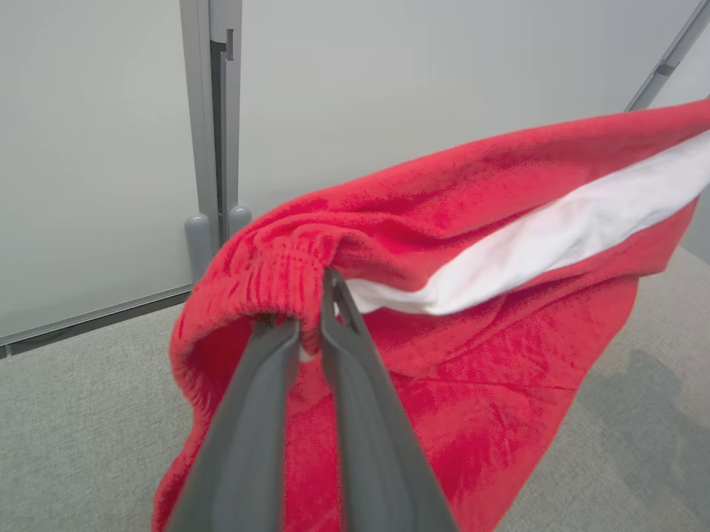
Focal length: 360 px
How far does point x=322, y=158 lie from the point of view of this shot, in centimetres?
Around 59.6 cm.
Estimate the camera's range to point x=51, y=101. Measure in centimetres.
Around 34.7 cm.
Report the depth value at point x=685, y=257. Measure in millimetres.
Around 517 mm.
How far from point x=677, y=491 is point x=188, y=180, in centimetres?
Around 60.2 cm.
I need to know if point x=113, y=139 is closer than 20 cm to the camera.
No.
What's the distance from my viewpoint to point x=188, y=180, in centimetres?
Around 50.2 cm.
